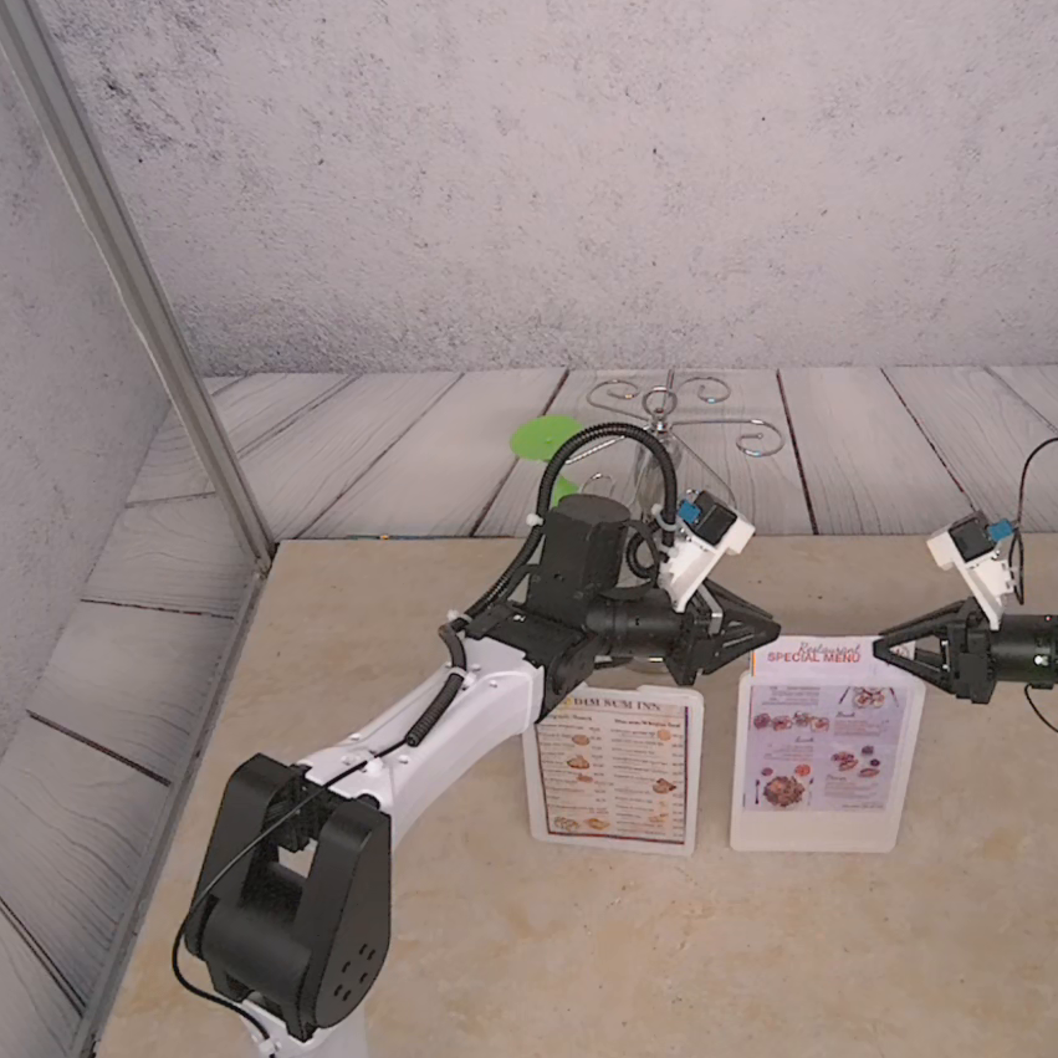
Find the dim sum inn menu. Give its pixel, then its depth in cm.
(616, 765), 88.3 cm
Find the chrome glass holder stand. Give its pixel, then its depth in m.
(662, 409), 0.910 m
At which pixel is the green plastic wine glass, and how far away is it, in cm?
(536, 441), 94.0 cm
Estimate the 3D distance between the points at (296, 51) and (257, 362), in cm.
34.6
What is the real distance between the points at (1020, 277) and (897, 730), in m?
0.51
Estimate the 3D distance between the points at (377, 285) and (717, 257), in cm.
36.4
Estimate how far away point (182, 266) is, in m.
0.98
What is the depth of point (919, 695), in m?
0.84
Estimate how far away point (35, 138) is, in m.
0.84
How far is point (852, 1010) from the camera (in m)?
0.86
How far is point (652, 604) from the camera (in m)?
0.75
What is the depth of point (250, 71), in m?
0.84
